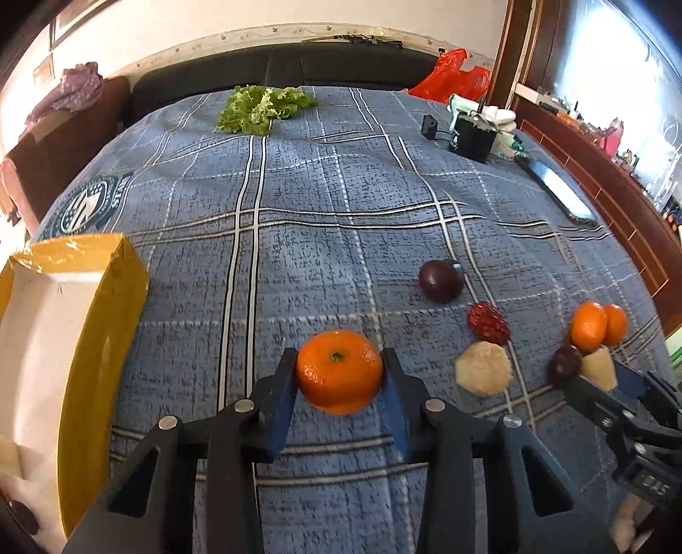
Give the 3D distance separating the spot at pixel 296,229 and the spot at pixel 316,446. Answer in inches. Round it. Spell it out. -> five inches
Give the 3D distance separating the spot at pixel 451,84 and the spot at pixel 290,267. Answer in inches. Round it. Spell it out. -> forty-four inches
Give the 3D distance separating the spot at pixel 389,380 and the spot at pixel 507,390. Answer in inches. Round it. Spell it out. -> three inches
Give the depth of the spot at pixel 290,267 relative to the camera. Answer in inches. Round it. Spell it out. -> six inches
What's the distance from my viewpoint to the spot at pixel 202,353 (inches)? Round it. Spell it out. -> five inches
